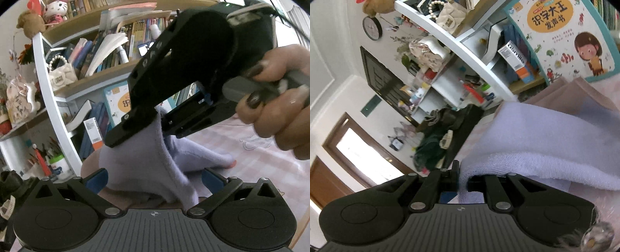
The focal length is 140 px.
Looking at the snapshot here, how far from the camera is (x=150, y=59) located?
0.295ft

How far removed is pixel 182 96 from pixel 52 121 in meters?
0.534

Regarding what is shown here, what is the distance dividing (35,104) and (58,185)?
53.8cm

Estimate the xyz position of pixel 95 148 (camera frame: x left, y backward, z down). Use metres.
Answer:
(0.220, -0.500, 0.053)

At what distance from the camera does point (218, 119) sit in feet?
0.472

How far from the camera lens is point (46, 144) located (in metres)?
0.608

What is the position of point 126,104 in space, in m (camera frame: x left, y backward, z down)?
(0.104, -0.515, -0.106)

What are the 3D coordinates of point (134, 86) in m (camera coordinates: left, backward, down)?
(0.015, -0.103, -0.035)

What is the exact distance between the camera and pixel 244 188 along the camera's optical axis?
0.242 ft

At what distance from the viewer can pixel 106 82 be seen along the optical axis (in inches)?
22.25

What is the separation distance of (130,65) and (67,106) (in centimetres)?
40.6

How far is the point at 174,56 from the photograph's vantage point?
3.36 inches

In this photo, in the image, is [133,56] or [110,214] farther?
[133,56]

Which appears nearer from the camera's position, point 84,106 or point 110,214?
point 110,214

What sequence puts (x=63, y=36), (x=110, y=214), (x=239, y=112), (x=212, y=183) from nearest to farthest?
(x=110, y=214), (x=239, y=112), (x=212, y=183), (x=63, y=36)

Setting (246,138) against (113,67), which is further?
(113,67)

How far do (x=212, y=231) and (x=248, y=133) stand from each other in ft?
1.341

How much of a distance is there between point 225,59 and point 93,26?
67.7 cm

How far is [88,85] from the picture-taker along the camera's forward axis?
524 mm

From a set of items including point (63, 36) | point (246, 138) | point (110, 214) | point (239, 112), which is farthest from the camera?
point (63, 36)

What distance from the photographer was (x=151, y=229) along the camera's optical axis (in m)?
0.048

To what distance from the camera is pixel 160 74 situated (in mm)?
96

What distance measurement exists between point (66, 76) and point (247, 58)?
54.1cm
